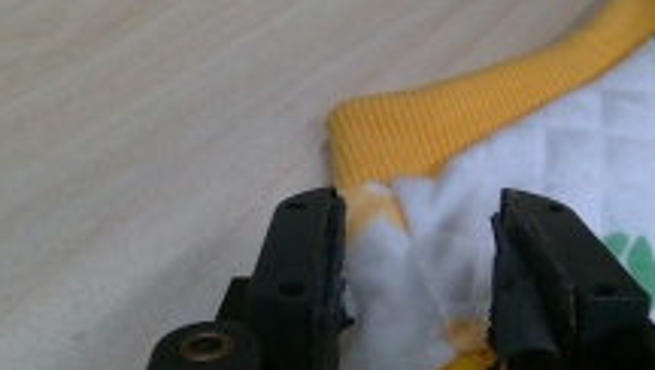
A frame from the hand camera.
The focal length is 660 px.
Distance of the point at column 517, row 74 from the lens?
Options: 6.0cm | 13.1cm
13.1cm
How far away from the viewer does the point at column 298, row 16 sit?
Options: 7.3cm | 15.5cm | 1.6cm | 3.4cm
15.5cm
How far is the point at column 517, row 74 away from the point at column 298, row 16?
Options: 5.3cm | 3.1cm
5.3cm
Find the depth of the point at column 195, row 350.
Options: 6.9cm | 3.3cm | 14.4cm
6.9cm
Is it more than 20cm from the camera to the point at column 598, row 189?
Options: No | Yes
No
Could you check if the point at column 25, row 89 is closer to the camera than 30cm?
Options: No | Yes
Yes
